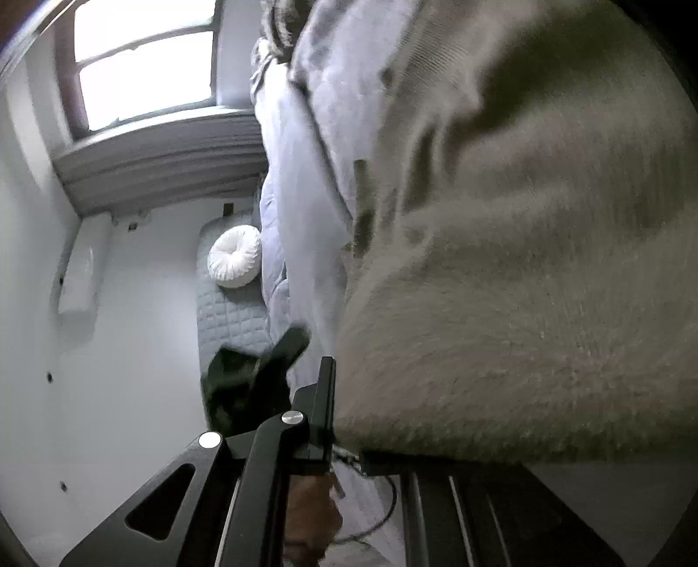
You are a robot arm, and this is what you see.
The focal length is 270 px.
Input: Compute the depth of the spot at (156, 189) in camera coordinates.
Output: 67.0 in.
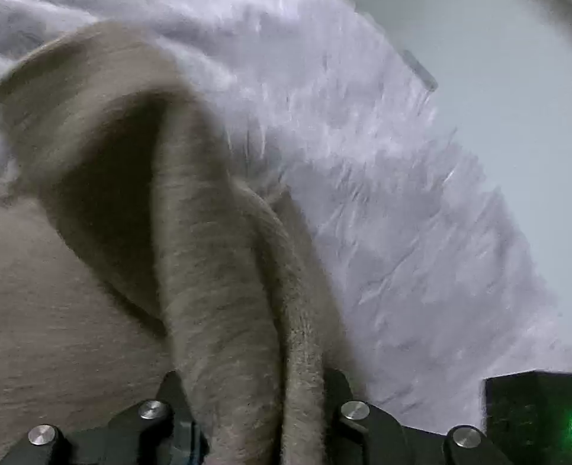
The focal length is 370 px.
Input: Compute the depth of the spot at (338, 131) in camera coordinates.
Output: 12.0 in.
